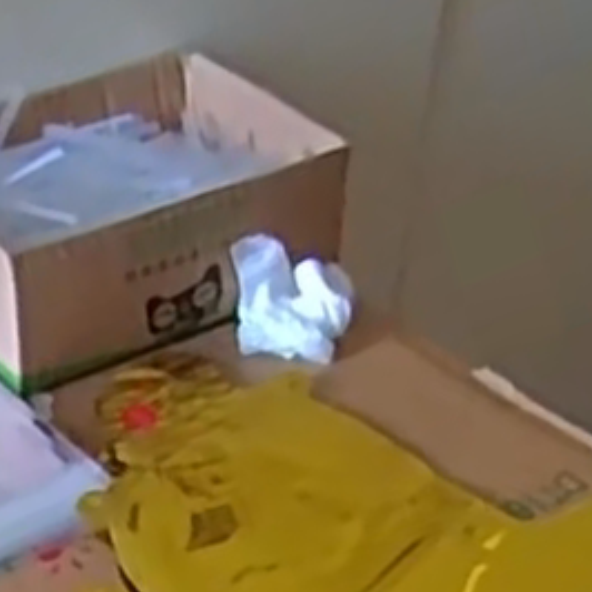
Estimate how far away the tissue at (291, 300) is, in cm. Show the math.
Edges: (274, 238), (275, 357)
Physical span ≈ 5.3 cm
Span in the image = √((275 - 274)² + (357 - 238)²) = 119 px
Focal length ≈ 1540 px
Depth = focal length × physical span / span in the image = 1540 × 5.3 / 119 = 68.6 cm
